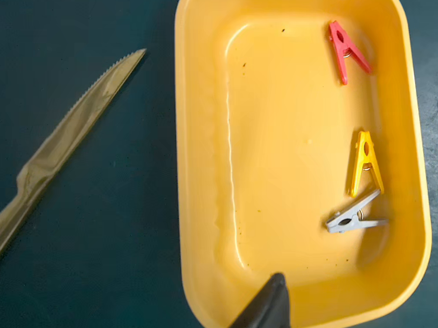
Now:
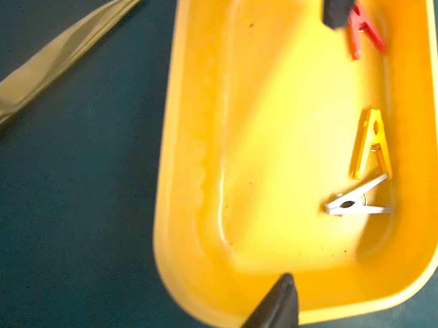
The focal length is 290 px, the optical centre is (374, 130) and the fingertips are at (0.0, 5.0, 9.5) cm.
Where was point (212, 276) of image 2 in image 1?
[234, 298]
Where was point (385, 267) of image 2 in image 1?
[381, 274]
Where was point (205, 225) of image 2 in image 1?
[223, 252]
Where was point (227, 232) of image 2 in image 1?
[243, 255]
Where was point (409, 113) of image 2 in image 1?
[396, 129]
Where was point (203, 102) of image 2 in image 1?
[209, 145]
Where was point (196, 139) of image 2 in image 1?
[206, 180]
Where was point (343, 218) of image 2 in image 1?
[343, 233]
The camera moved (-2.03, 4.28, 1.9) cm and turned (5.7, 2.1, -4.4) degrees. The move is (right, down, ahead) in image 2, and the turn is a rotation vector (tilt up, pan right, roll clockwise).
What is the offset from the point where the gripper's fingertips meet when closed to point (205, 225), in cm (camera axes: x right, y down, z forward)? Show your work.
In image 1: (223, 252)
Lens distortion: small
With the camera's turn undone = (223, 252) rotated by (-5.7, -2.1, 4.4) degrees = (191, 277)
Shift in y = 277 − 225 = 52 px
Pixels from centre = 277 − 130 = 147 px
Depth = (focal length × move down − pixels from centre × move ahead) / shift = (290 × 4.28 − 147 × 1.9) / 52 = (1241.2 − 279.3) / 52 = 961.9 / 52 = 18.5 cm
Right of the camera ≈ -10.8 cm
Down from the camera ≈ 5.7 cm
Offset = (right, down, depth) − fingertips = (-10.8, 5.7, 18.5) − (0.0, 5.0, 9.5) = (-10.8, 0.7, 9.0) cm
Would the fingertips close on that exact spot? no
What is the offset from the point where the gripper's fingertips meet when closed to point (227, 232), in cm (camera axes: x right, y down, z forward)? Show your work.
In image 1: (243, 255)
Lens distortion: small, but non-square pixels can throw off triangulation
Depth ≈ 20.2 cm
Right of the camera ≈ -10.2 cm
Down from the camera ≈ 6.7 cm
Offset = (right, down, depth) − fingertips = (-10.2, 6.7, 20.2) − (0.0, 5.0, 9.5) = (-10.2, 1.7, 10.7) cm
Would the fingertips close on that exact spot? no
